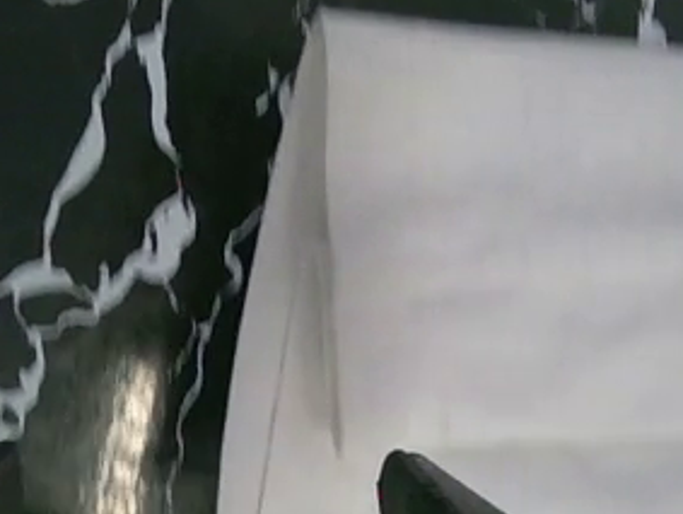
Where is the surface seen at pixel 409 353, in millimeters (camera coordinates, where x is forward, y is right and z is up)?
(230, 16, -24)

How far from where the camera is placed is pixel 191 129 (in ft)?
0.755

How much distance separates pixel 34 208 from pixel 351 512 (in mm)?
109

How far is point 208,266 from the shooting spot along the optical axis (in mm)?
230

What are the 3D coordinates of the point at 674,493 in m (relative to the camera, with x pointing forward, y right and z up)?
(0.232, 0.079, -0.057)

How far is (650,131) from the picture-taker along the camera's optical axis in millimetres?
233

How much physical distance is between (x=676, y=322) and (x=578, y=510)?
0.050m

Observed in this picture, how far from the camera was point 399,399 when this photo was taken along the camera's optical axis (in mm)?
230

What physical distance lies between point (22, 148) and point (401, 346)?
10.5 cm

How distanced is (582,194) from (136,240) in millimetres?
107

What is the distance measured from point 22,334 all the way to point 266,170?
73mm

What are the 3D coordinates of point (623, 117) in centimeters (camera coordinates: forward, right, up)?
(23.3, 6.4, 3.2)

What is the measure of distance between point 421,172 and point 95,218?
0.079m

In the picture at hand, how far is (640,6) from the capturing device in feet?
0.769

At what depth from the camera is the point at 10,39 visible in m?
0.228

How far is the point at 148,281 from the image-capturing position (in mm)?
229

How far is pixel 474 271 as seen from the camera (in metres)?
0.231

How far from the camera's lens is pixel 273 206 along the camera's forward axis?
0.227 metres
